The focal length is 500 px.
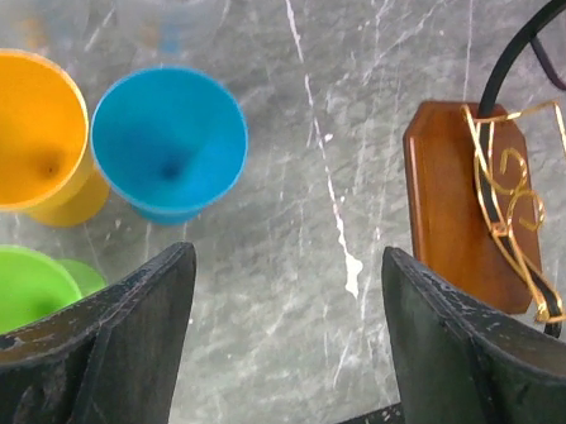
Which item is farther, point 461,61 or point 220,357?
point 461,61

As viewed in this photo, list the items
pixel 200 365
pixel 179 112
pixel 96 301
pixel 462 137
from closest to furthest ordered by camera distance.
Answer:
pixel 96 301 → pixel 179 112 → pixel 200 365 → pixel 462 137

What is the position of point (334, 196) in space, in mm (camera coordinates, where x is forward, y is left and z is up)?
(464, -49, 15)

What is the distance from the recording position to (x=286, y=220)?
0.451m

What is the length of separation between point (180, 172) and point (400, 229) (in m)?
0.220

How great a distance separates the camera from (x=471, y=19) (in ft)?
1.718

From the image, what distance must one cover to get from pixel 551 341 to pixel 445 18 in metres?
0.510

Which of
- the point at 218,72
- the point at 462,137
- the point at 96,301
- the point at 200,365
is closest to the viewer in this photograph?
the point at 96,301

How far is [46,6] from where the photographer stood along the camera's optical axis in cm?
26.7

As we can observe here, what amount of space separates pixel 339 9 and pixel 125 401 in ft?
1.543

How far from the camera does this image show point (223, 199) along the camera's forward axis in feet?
1.443

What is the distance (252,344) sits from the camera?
0.431 meters

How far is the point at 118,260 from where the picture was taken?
1.358 feet

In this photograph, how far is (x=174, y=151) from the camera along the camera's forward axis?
37.0 centimetres

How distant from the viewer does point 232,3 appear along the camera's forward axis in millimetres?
461

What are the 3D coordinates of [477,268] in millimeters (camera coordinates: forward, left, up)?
(473, -187, -54)

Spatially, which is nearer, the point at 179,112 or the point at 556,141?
the point at 179,112

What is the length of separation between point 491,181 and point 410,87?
123mm

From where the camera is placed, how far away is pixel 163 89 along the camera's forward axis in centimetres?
29.3

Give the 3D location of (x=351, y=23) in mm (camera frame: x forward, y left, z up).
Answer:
(489, -69, 190)

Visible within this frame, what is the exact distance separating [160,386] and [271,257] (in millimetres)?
330

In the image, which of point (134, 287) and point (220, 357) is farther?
point (220, 357)

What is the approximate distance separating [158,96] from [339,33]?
0.825 ft
